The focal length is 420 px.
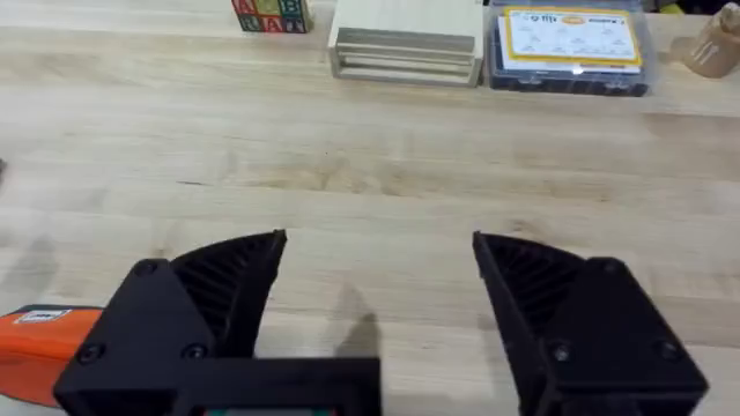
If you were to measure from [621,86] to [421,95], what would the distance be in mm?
238

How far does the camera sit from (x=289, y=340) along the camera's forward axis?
1.316 feet

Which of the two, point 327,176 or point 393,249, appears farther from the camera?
point 327,176

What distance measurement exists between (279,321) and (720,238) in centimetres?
46.1

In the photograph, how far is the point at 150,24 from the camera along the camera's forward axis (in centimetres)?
59.5

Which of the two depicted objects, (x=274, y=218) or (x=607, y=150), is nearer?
(x=274, y=218)

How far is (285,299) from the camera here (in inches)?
16.46

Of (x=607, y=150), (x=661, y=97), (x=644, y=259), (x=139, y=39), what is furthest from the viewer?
(x=139, y=39)

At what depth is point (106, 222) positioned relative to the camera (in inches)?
18.02

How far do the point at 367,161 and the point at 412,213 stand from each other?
8.3 centimetres

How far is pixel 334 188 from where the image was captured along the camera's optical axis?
0.473 metres

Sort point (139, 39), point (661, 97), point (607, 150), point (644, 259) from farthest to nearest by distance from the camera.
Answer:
point (139, 39) → point (661, 97) → point (607, 150) → point (644, 259)

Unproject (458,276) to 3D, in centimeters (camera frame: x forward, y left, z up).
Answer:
(42.7, -8.4, -7.6)

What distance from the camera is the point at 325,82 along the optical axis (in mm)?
543

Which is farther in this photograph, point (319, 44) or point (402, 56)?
point (319, 44)

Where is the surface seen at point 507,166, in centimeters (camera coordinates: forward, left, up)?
(48.3, -15.0, 4.0)

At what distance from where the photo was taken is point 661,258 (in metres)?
0.432

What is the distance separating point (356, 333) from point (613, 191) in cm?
31.9

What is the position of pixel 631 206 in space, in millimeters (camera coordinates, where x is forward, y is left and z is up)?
(459, -279, -5)

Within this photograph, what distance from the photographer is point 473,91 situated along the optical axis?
53.3 cm

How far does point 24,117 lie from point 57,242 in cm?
19.3

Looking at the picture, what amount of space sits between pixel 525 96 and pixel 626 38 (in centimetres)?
13.9

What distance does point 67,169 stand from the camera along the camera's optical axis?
48.9 cm
